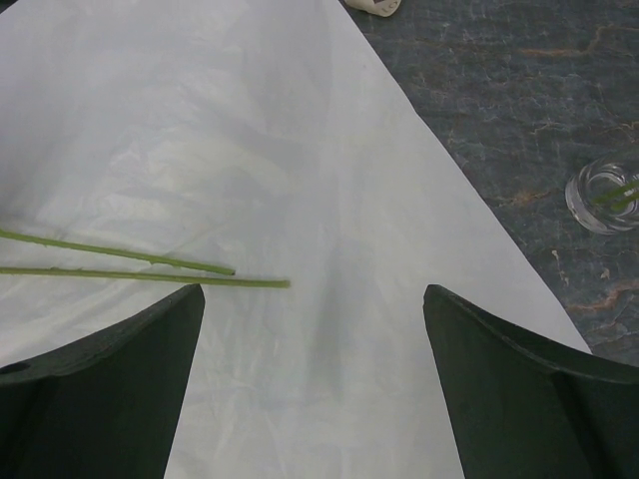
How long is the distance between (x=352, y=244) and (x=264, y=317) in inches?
3.71

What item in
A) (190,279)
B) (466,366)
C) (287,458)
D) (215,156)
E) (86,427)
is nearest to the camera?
(86,427)

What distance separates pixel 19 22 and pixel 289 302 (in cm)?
36.4

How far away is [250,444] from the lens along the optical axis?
0.923 ft

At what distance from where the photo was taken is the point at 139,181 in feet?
1.074

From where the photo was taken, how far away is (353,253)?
0.327 metres

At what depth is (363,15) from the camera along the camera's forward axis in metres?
0.400

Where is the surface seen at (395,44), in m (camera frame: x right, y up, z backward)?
(0.080, 0.199, -0.394)

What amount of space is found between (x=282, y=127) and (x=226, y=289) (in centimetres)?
15.2

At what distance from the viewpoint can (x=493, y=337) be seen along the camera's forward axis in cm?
9.3

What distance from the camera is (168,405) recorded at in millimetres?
115

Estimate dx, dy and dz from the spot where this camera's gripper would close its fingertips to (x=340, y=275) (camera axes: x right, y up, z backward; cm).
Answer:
(2.1, -0.8, -17.2)

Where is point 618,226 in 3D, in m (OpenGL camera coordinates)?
(0.266, 0.013, -0.342)

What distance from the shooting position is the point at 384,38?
394 millimetres

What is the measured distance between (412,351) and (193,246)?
0.641 feet

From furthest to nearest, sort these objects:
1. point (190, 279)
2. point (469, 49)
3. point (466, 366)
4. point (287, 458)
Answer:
1. point (469, 49)
2. point (190, 279)
3. point (287, 458)
4. point (466, 366)

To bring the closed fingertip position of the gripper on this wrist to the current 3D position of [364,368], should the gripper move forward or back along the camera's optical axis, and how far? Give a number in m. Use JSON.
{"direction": "forward", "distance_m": 0.154}

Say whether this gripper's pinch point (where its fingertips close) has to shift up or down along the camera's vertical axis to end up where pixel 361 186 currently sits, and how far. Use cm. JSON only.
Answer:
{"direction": "up", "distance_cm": 6.8}

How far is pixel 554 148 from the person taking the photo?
1.231 feet

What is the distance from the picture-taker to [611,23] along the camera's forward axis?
428 millimetres

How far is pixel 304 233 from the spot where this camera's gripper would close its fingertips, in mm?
182

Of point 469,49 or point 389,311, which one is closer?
point 389,311

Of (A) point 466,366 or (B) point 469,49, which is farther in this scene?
(B) point 469,49

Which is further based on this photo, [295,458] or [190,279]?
[190,279]

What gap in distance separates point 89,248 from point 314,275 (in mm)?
179

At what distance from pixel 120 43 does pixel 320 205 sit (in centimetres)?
24.7

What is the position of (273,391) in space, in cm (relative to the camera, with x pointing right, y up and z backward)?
(-3.3, -11.4, -29.3)
